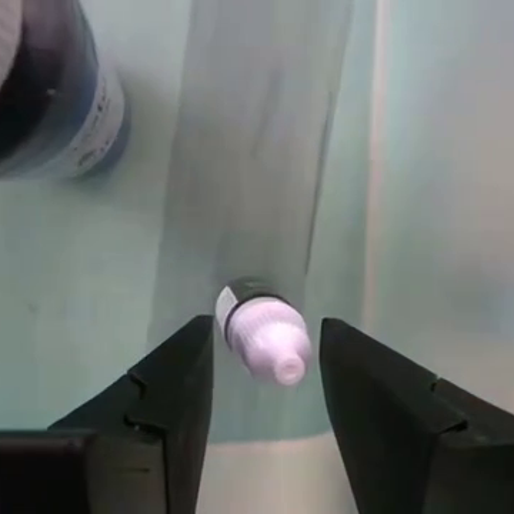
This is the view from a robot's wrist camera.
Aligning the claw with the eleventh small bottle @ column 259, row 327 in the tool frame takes 0 cm left and 1 cm up.
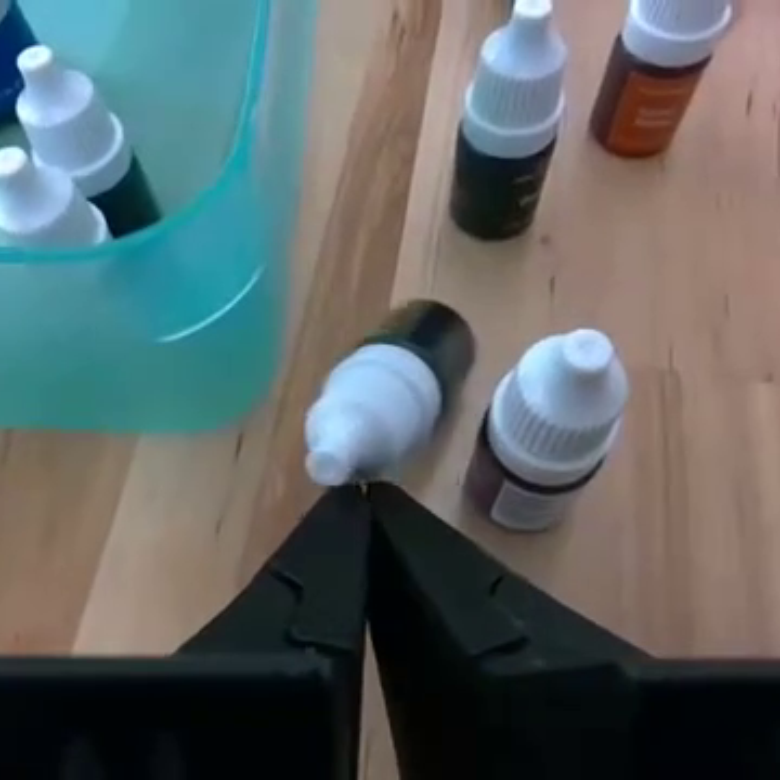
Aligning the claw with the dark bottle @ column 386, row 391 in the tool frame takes 0 cm right and 2 cm up.
